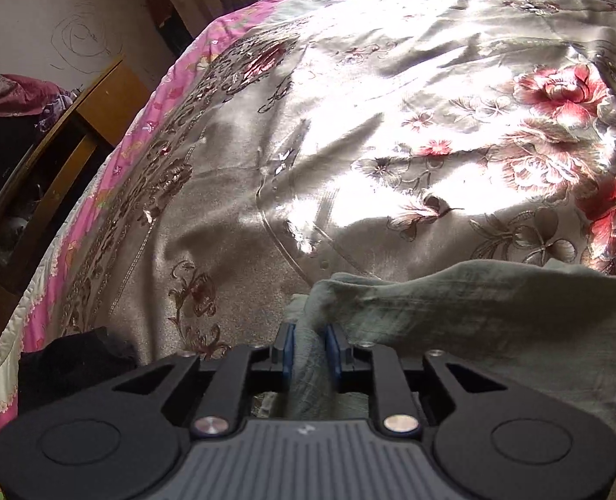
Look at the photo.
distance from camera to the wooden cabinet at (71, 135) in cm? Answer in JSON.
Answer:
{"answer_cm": 92.2}
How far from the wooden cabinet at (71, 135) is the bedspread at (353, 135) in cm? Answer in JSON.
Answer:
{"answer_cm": 117.0}
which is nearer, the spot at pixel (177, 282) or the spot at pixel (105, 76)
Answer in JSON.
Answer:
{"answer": "spot at pixel (177, 282)"}
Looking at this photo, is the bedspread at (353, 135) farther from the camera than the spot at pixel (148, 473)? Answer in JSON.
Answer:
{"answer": true}
